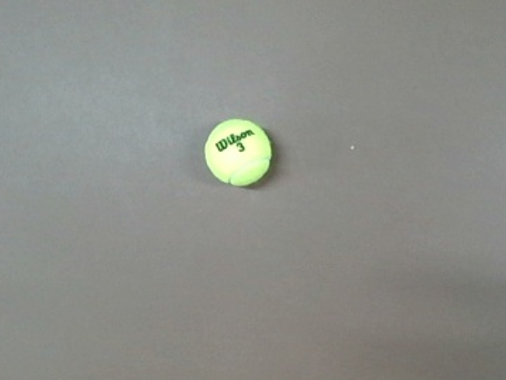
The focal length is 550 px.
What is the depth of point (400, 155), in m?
0.615
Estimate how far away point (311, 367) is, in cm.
65.1
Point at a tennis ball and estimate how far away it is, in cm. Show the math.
Position in the image: (238, 148)
Edge pixels: (238, 119), (238, 185)
Size in pixels = 185 − 119 = 66 px
Actual size ≈ 6.7 cm
Depth = focal length × actual size / size in pixels = 550 × 6.7 / 66 = 55.8 cm
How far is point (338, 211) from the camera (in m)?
0.625
